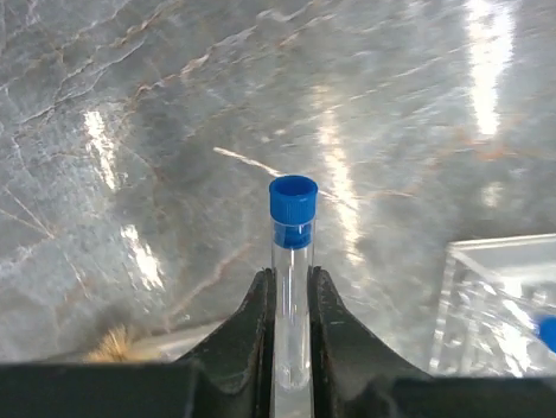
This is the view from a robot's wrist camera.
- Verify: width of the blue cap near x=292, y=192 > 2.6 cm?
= No
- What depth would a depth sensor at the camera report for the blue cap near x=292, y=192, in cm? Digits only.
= 12.2
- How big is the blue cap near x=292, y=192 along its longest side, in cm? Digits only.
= 2.0
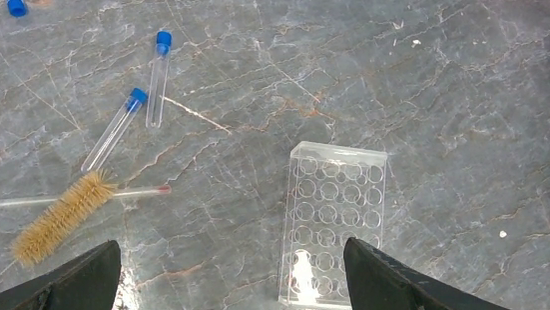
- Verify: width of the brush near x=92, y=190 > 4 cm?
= No
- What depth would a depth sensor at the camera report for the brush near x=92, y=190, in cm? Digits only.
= 30.4
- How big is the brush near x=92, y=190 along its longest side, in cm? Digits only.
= 8.8
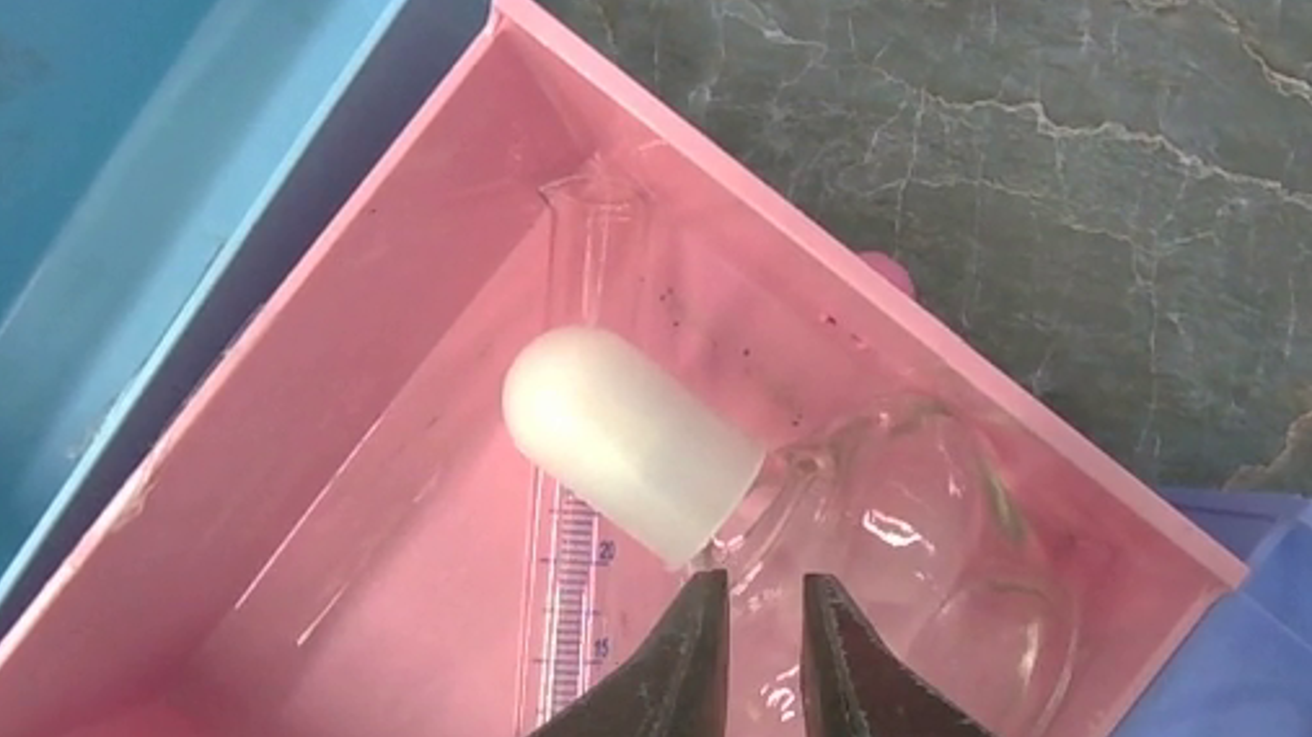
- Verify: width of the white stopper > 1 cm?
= Yes
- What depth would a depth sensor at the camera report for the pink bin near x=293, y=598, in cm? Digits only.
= 22.7
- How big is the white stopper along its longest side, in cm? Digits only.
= 4.5
